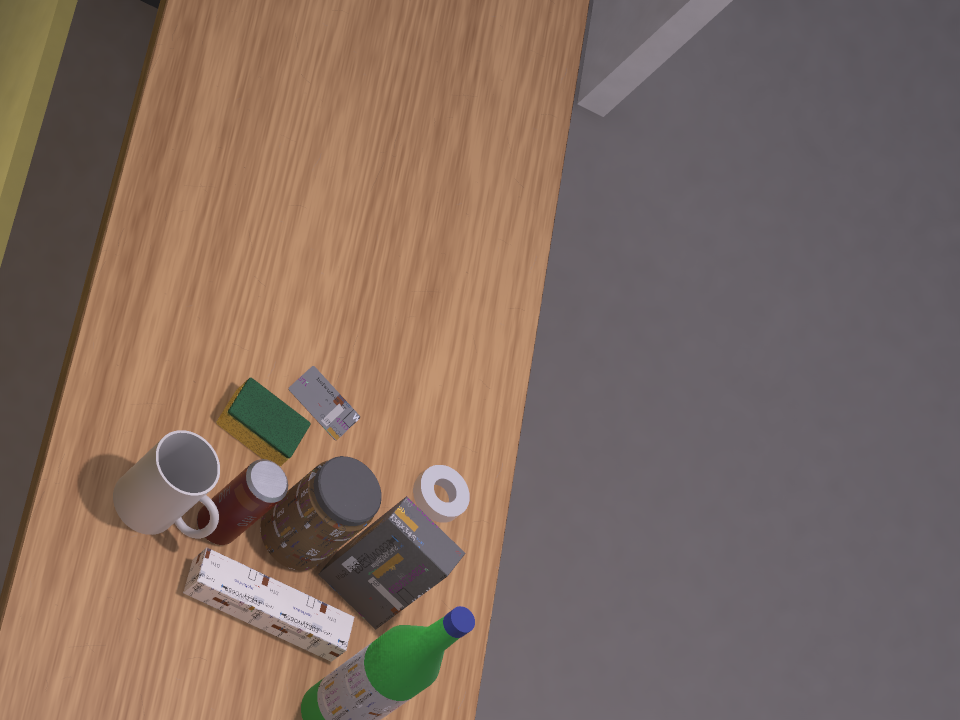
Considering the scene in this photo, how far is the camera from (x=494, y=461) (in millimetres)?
3681

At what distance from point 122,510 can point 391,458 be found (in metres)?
0.39

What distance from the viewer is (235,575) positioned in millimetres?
3362

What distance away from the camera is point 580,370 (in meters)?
4.87

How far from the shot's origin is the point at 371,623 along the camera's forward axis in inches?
136.70

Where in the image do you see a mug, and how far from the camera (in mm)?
(169, 485), 3276 mm

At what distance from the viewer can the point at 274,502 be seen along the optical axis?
3.32m

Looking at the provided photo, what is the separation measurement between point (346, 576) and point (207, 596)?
0.18m

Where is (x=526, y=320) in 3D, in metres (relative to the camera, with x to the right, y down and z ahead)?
(0.060, -0.051, 3.810)

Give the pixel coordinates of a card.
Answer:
(324, 403)

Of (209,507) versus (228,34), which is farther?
(228,34)

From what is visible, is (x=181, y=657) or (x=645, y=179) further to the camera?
(x=645, y=179)

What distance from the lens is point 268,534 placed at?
3429 mm

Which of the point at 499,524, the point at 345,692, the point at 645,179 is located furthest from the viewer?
the point at 645,179

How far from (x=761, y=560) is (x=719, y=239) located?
609 mm

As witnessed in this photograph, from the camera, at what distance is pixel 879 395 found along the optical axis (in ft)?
17.08

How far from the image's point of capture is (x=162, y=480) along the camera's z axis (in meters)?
3.28

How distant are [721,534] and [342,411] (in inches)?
55.72

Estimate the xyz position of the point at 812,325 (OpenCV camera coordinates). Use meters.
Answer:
(0.583, -0.060, 5.194)
